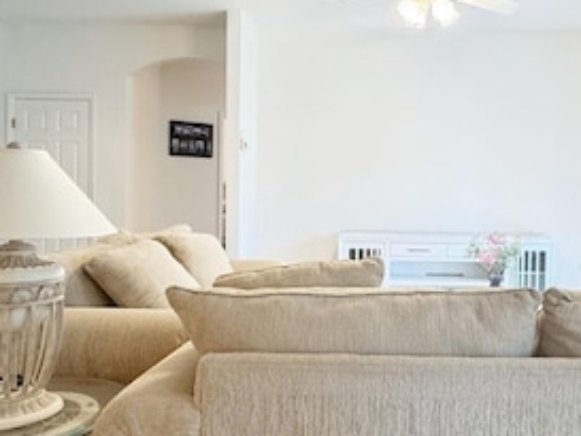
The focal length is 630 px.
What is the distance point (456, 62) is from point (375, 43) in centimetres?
75

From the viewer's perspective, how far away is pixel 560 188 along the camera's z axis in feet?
17.2

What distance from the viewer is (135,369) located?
2.45m

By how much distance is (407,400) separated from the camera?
1.45 m

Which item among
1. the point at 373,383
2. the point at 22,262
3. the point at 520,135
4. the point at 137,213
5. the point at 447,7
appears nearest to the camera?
the point at 373,383

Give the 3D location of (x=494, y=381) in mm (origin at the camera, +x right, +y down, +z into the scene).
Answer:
(480, 383, 1411)

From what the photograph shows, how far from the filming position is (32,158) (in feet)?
6.28

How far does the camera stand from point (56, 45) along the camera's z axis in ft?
19.6

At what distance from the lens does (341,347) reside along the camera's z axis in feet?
5.12

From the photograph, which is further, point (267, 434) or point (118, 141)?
point (118, 141)

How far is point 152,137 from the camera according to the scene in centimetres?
661

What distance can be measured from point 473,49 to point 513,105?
61 centimetres

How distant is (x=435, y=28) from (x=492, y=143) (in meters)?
1.13

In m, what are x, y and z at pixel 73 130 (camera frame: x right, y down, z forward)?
(-1.83, -0.78, 6.00)

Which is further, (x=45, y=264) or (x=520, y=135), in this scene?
(x=520, y=135)

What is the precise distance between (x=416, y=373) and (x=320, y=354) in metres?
0.24

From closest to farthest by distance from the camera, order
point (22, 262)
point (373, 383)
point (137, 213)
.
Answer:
point (373, 383)
point (22, 262)
point (137, 213)

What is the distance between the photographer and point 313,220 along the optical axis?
18.9ft

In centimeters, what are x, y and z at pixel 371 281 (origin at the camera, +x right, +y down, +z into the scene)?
(27, 20, 202)

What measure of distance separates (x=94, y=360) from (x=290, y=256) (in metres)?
3.42

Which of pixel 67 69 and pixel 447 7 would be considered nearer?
pixel 447 7

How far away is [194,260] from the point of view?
3273 millimetres

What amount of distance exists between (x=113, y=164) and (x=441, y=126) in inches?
115
